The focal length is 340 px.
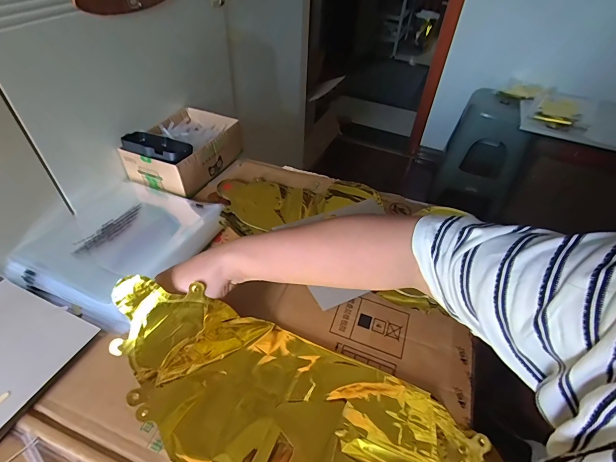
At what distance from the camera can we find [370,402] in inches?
14.03

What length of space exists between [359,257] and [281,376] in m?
0.161

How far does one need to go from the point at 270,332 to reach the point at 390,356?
0.482 feet

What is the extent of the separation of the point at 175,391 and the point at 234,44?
2093 mm

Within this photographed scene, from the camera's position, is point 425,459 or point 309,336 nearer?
point 425,459

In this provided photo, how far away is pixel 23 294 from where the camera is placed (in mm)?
417

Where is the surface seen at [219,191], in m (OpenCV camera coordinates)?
(-0.156, -0.069, 0.591)

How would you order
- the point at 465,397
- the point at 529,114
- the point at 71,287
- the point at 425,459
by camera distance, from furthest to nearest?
the point at 529,114
the point at 71,287
the point at 465,397
the point at 425,459

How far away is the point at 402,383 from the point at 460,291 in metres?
0.142

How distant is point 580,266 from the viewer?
229 mm

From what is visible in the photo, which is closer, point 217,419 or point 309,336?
point 217,419

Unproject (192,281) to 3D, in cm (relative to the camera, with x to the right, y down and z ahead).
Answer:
(-11.8, 5.2, 34.5)

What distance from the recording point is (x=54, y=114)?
0.624 m

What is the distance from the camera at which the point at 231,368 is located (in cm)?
36.9

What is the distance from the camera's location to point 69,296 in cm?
41.4

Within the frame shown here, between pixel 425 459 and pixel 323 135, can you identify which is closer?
pixel 425 459

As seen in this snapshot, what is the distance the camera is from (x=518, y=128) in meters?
1.746

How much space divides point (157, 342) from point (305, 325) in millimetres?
169

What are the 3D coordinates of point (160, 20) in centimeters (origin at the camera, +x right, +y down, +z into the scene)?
(-28.6, -41.0, 65.3)

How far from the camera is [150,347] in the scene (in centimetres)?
33.7

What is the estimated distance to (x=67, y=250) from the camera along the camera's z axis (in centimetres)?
46.3

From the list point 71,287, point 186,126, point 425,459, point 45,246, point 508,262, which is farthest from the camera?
point 186,126

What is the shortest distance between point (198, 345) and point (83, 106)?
0.570m
